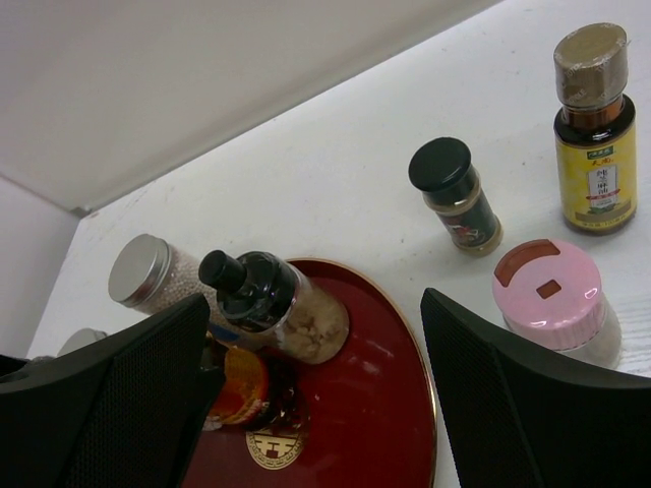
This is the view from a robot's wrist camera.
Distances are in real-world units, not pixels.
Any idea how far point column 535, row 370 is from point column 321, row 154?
roughly 44.3 cm
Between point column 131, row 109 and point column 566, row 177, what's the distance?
62.0 cm or so.
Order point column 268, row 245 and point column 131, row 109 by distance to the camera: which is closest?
I'd say point column 268, row 245.
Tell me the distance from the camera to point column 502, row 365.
It's roughly 8.1 cm from the lens.
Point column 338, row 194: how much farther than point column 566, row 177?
Roughly 19.8 cm farther from the camera.
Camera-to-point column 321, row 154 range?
The depth is 49.2 cm.
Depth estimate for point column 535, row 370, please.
Estimated at 7.3 cm.
